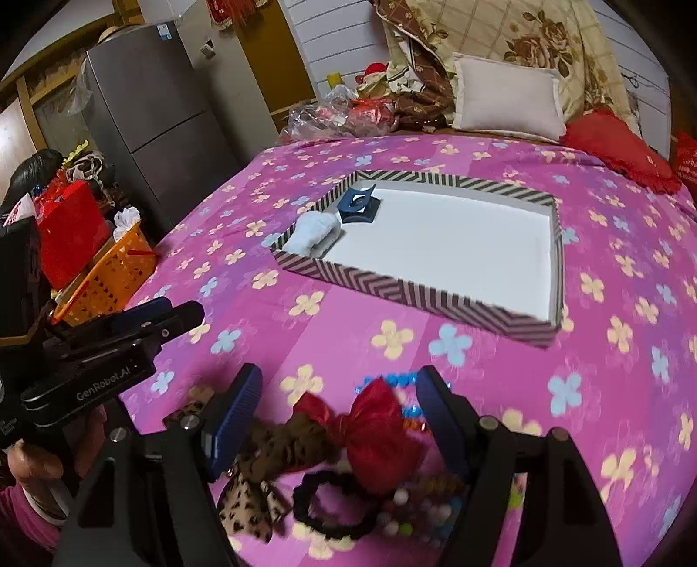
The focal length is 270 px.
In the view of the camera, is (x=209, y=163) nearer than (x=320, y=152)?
No

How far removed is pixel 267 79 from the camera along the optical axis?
104.0 cm

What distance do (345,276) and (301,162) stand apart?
1.841ft

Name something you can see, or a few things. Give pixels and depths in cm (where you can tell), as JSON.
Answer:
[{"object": "clip", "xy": [359, 205], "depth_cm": 35.6}, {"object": "tray", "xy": [414, 292], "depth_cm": 22.6}, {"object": "bed", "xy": [610, 349]}]

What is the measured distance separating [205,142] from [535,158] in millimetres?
1441

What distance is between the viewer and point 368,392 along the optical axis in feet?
0.60

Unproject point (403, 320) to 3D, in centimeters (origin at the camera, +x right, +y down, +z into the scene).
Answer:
(6.3, 2.0, 24.3)

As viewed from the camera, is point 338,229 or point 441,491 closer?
point 441,491

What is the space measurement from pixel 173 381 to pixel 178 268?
283mm

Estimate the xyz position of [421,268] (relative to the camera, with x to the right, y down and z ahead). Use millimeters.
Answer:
(92, -32, 278)

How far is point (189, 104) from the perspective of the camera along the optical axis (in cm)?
94.8

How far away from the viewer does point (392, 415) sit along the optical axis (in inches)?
6.63

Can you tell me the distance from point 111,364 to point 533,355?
28.4cm

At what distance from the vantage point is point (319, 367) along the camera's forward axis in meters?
0.24

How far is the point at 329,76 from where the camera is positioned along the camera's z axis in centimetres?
90.3

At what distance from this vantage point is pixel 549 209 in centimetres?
25.9

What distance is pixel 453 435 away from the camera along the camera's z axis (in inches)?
2.89

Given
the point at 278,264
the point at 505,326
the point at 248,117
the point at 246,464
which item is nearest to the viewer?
the point at 246,464
